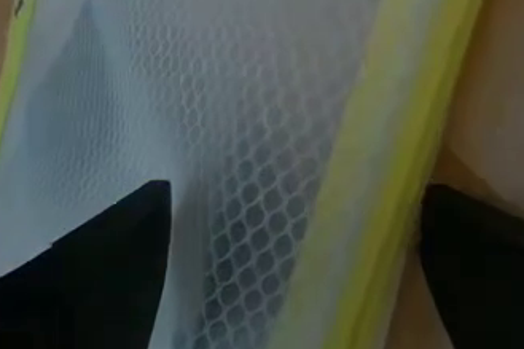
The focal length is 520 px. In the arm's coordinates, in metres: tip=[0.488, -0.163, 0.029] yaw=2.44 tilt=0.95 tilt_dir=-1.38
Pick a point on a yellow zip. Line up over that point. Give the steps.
Yellow zip: pixel (398, 125)
Going straight down, the gripper lands at: (297, 203)
Gap right in the picture: about 0.025 m
Gap up in the picture: about 0.014 m
Picture right, in the arm's axes = (cos(yaw), sin(yaw)) = (cos(2.44), sin(2.44)) = (-0.764, 0.645)
Picture up, in the arm's axes = (-sin(yaw), cos(yaw)) = (-0.645, -0.764)
Move = gap right * picture right + gap up * picture up = 0.025 * (-0.764, 0.645) + 0.014 * (-0.645, -0.764) = (-0.028, 0.005) m
Target = tip + move = (0.488, -0.163) + (-0.028, 0.005) = (0.460, -0.158) m
Length of the move = sqrt((-0.028)^2 + 0.005^2) = 0.028 m
Lined up to begin with (within 0.02 m)? 0.028 >= 0.02, so no
